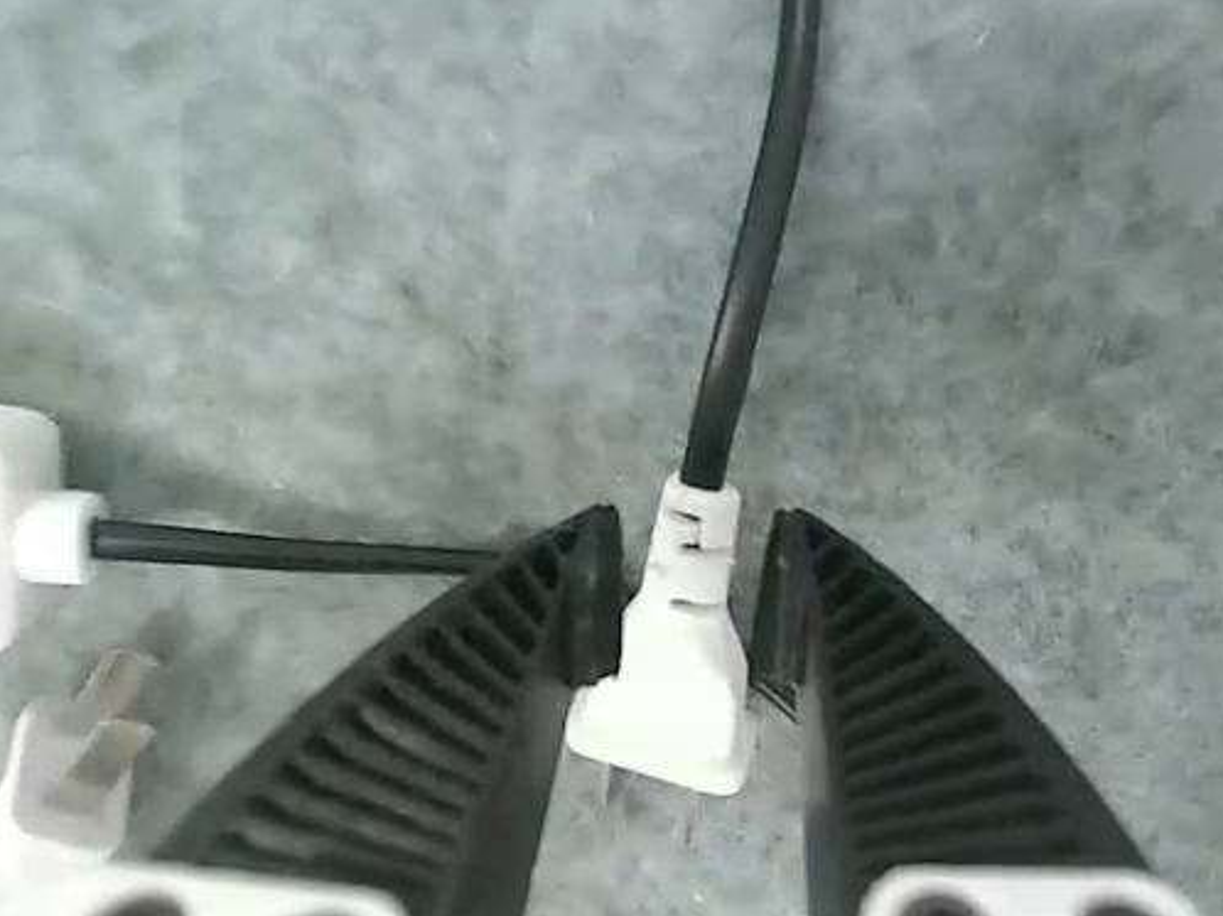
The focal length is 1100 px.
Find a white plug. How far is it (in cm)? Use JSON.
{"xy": [669, 696], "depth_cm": 13.2}
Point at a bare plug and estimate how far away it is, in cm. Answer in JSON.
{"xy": [50, 787], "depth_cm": 13.8}
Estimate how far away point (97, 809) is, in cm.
13.9
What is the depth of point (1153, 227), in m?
0.138
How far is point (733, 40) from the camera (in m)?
0.135
